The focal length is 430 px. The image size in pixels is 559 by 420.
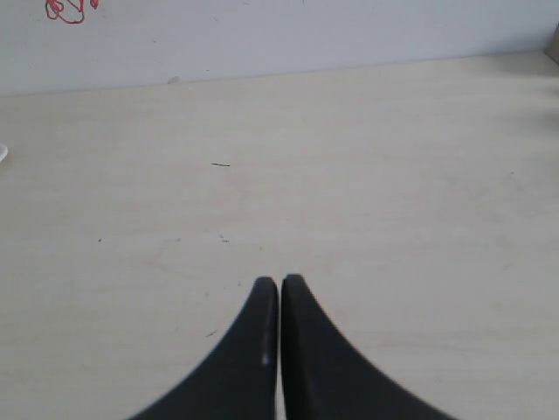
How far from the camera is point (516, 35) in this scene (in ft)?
2.041

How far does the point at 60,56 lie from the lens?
621 mm

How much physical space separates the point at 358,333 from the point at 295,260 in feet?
0.267

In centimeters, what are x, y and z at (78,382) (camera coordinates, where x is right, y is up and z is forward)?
(-12.9, -12.3, 28.1)

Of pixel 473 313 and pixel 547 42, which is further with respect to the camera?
pixel 547 42

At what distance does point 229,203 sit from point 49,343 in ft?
0.602

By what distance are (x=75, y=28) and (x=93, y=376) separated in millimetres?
493

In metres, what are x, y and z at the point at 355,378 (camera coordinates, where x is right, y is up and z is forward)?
(0.012, -0.030, 0.070)

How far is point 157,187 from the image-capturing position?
1.455ft

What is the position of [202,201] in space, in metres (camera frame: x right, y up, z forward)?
(-0.074, -0.009, 0.418)

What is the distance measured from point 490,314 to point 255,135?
31.5 centimetres

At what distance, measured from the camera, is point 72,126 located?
0.567 m

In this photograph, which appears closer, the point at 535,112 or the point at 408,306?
the point at 408,306

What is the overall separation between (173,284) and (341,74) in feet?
1.359

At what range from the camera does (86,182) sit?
0.461 metres

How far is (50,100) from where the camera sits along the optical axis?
25.10 inches

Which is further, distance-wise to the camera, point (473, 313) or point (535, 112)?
point (535, 112)

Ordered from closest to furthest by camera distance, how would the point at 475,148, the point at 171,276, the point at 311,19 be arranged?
1. the point at 171,276
2. the point at 475,148
3. the point at 311,19

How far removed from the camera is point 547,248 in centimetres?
33.8

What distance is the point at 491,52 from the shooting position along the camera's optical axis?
63.4cm

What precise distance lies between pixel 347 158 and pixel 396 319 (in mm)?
201

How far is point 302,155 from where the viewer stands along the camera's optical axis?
467mm

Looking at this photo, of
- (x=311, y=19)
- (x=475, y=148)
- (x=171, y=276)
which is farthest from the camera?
(x=311, y=19)
